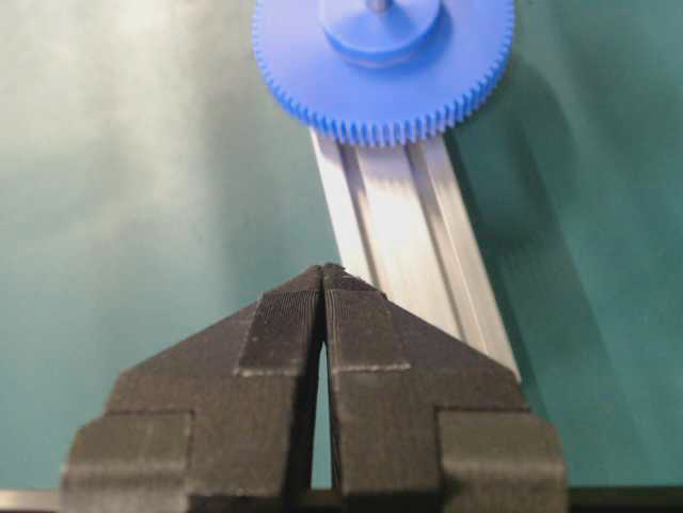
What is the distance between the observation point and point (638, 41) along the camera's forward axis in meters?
0.34

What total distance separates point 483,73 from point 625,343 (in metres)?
0.13

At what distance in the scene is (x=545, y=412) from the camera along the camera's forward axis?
285mm

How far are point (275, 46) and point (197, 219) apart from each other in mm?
94

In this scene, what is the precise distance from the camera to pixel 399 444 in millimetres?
76

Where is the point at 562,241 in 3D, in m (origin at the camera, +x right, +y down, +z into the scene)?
(0.101, -0.012, 0.312)

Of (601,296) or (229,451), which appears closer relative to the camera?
(229,451)

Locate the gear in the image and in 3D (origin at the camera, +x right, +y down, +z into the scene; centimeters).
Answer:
(384,64), at (1.9, -8.3, 28.5)

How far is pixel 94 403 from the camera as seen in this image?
314 millimetres

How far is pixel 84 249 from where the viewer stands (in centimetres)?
34.4

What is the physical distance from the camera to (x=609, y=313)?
29.7cm

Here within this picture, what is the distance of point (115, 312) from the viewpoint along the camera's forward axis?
1.080 ft

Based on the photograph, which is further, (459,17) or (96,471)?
(459,17)

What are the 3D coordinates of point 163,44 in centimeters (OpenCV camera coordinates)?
(-9.6, -12.4, 38.6)

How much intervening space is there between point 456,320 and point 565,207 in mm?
78

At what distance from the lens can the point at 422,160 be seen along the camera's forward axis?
0.32m

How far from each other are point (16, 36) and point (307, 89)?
0.719 ft

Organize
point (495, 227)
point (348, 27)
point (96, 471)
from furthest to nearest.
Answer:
point (495, 227)
point (348, 27)
point (96, 471)
